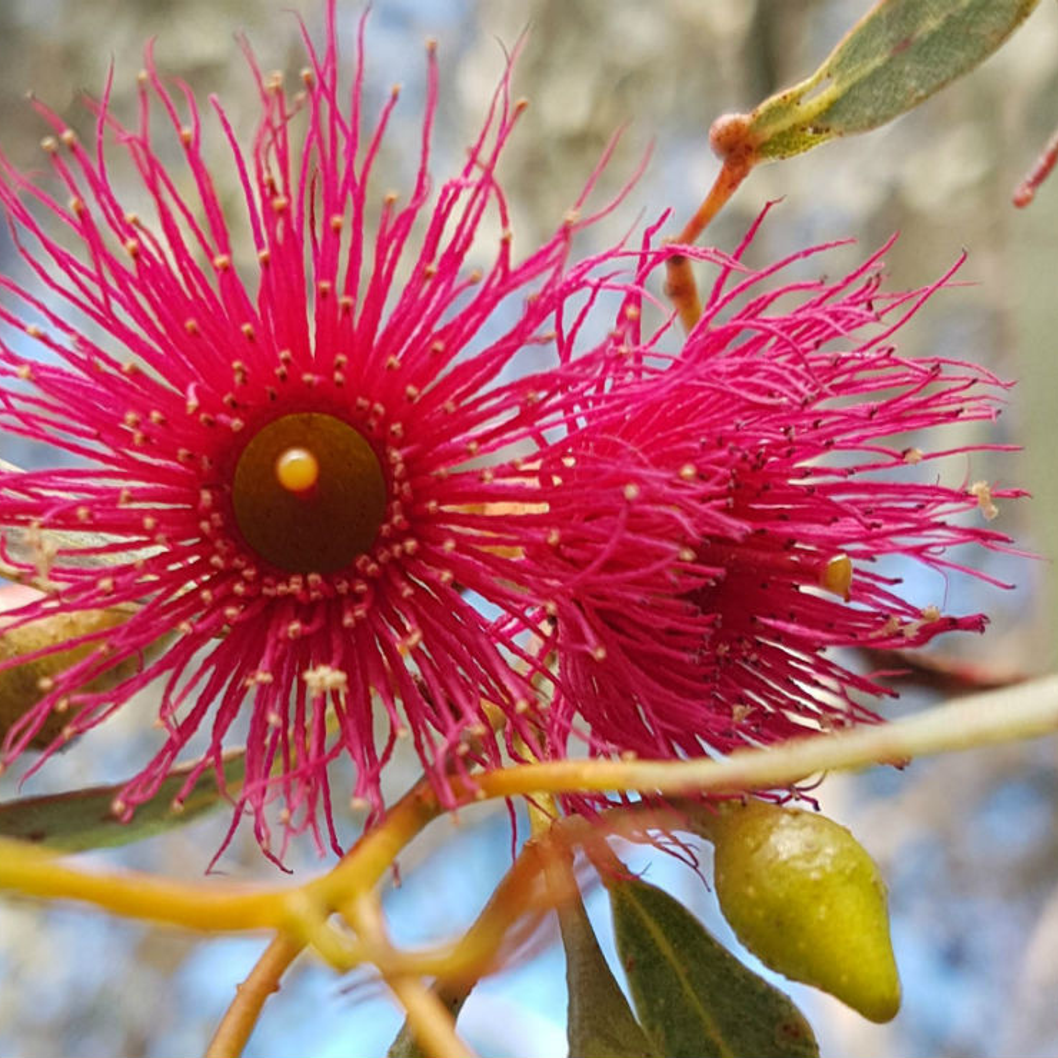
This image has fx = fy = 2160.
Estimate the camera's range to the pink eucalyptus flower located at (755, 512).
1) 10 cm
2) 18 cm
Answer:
1) 10 cm
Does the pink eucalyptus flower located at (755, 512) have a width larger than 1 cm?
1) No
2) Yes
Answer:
2) Yes
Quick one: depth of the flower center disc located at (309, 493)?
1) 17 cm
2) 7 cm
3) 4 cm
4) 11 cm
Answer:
4) 11 cm
